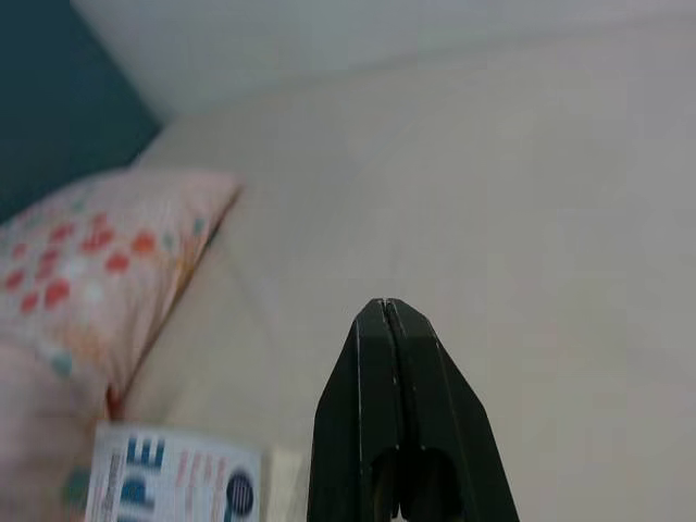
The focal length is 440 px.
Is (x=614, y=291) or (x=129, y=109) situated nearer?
(x=614, y=291)

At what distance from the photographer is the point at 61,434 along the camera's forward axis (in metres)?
0.446

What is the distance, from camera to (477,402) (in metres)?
0.075

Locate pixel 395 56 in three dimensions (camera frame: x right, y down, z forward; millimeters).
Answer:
(88, -384, 839)

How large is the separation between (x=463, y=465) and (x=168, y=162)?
0.912 m

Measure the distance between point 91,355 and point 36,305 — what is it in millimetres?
89

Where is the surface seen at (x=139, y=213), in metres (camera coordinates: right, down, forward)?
(-0.291, -0.061, 0.610)

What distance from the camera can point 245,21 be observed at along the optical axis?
82.9cm

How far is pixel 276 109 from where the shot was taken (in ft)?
2.834

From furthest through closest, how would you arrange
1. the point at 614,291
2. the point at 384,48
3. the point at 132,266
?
the point at 384,48 > the point at 132,266 > the point at 614,291

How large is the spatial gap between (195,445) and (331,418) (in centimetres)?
35.5

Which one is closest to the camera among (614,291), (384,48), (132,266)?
(614,291)

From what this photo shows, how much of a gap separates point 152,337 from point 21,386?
14.7 centimetres

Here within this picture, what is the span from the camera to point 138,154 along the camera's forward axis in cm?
95.6

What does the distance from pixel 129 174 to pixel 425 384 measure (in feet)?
2.426

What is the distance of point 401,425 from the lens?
0.071 m

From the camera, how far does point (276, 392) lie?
0.445m

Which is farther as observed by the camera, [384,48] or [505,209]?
[384,48]

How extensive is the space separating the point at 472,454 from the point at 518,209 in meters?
0.475

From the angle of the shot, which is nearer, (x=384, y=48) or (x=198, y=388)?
(x=198, y=388)

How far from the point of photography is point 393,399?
0.073 meters

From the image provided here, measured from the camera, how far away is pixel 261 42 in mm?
856

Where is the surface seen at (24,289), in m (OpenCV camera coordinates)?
(-0.383, 0.038, 0.518)
